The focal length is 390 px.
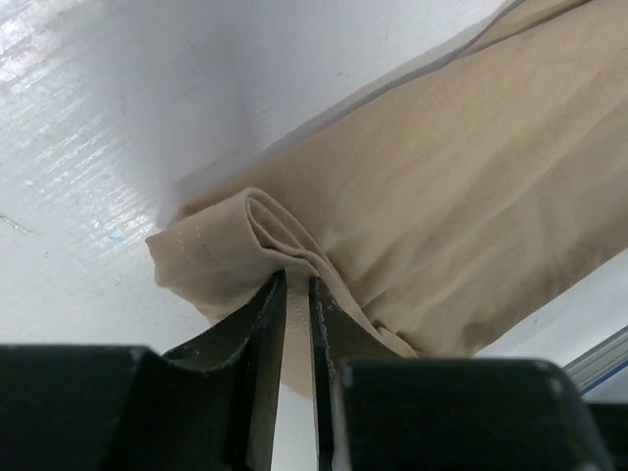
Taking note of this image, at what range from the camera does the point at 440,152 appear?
0.512 feet

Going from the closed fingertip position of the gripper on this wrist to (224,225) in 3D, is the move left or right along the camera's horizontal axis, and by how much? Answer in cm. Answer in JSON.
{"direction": "left", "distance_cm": 2.5}

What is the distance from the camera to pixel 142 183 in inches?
5.47

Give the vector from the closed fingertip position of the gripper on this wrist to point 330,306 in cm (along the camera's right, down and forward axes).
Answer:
(1.1, 0.1, -4.2)

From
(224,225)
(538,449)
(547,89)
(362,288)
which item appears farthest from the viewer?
(362,288)

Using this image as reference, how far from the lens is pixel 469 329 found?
0.250 meters

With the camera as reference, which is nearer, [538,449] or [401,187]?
[538,449]

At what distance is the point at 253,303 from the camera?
0.110 metres

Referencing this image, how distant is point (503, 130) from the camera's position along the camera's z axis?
0.159m

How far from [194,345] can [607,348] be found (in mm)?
438

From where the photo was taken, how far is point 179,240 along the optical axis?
0.135 meters

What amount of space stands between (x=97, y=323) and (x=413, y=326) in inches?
6.46

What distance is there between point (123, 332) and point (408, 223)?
13.8cm

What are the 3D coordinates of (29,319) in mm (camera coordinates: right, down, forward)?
(-113, 33, 152)

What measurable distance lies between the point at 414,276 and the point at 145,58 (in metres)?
0.156

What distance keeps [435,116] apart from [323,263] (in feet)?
0.240

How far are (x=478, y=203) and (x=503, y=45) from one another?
67mm

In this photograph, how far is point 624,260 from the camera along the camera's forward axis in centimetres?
28.9

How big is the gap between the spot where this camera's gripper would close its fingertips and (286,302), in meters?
0.010

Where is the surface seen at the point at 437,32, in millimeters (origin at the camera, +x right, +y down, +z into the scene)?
(48, -78, 146)

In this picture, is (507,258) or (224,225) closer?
(224,225)

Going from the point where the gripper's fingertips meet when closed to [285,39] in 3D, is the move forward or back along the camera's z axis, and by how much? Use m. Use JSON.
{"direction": "back", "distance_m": 0.020}

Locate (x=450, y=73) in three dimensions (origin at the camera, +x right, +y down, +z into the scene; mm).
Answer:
(52, -63, 145)

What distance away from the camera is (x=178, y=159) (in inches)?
5.45

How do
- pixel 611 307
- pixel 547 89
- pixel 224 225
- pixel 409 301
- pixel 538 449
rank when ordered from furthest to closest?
pixel 611 307, pixel 409 301, pixel 547 89, pixel 224 225, pixel 538 449

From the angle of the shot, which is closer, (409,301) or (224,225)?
(224,225)

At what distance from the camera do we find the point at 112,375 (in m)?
0.033
